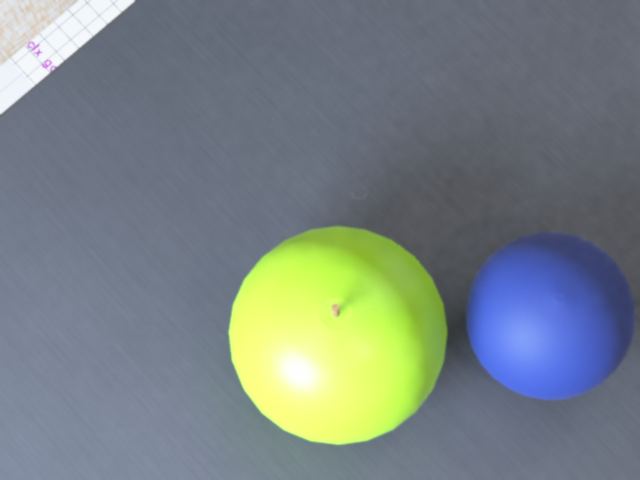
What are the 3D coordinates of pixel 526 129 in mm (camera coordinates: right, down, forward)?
(76, -41, 558)

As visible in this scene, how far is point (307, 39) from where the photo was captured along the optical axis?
0.569m

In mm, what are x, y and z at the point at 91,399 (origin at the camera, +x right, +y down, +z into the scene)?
(-81, 57, 538)

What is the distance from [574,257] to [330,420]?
0.095 metres

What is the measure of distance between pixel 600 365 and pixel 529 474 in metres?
0.057

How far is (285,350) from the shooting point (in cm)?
47.6

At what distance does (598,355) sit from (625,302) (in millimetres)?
20

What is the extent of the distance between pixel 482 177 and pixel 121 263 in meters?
0.135

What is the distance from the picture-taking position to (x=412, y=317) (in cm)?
48.1

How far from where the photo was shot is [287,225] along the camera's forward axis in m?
0.551

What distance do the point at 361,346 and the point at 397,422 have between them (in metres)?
0.036

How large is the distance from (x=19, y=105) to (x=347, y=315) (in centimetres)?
17.0

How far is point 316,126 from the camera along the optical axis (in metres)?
0.561

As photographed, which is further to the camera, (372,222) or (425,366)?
(372,222)

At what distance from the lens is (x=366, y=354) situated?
47.3 cm

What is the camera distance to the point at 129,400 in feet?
1.763

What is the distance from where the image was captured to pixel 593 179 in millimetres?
552

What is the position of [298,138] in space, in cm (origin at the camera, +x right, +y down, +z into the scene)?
(-0.8, -3.8, 56.0)

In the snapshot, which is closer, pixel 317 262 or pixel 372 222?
pixel 317 262

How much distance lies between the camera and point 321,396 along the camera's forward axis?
0.476m
